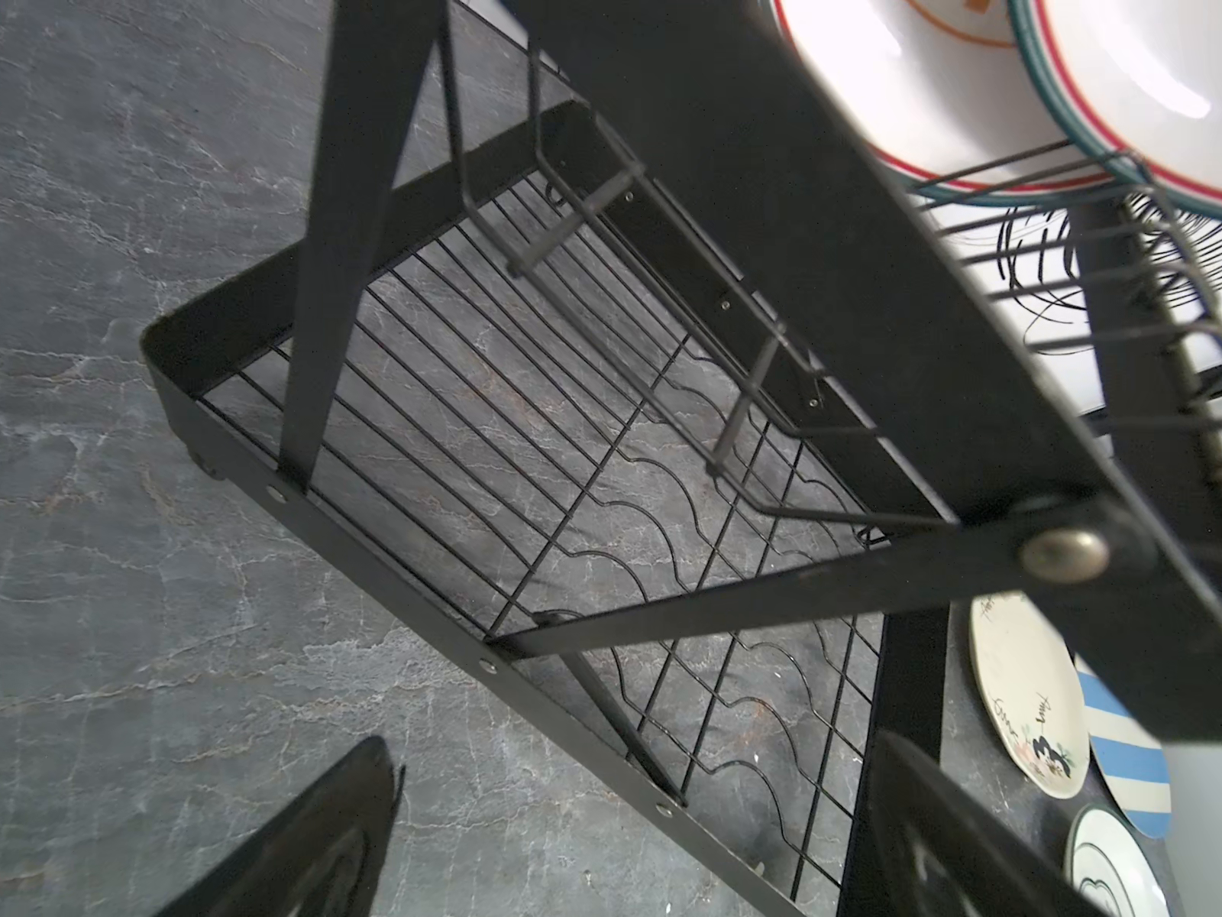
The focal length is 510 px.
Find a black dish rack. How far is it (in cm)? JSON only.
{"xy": [648, 456], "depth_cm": 34.7}
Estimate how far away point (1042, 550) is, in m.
0.062
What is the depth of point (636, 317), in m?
0.385
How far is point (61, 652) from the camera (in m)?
0.179
